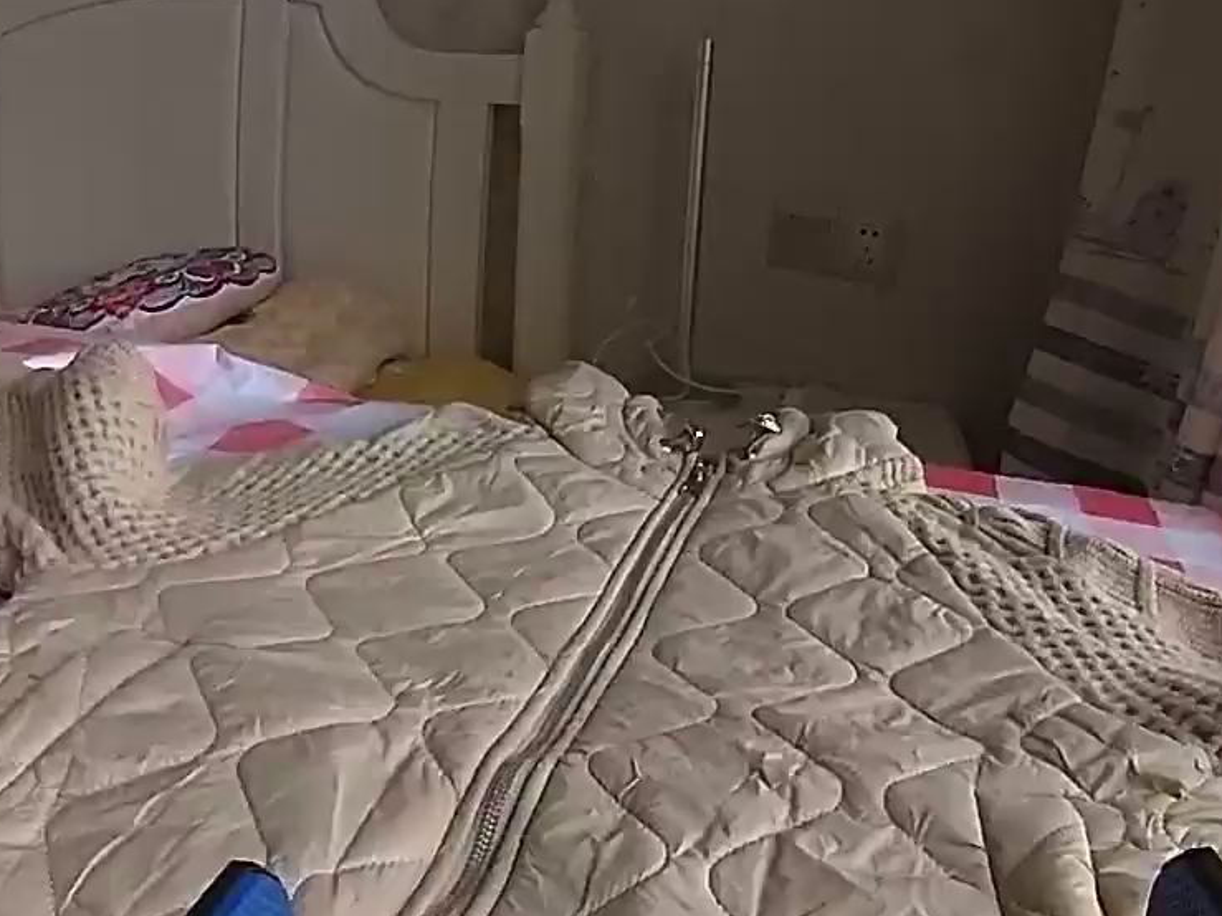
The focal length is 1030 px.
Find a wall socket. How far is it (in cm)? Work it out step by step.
Location: (859, 250)
Edges: (767, 232), (900, 257)
Span in pixels = √((900 - 767)² + (257 - 232)²) = 135 px
True span ≈ 19.0 cm
Distance from the camera = focal length × true span / span in pixels = 1030 × 19.0 / 135 = 145.0 cm
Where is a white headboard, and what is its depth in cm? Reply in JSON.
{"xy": [179, 78], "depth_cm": 131.0}
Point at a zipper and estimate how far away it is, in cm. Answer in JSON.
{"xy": [647, 562], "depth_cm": 52.8}
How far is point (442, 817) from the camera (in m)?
0.332
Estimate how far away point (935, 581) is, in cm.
52.1
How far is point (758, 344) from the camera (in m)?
1.445
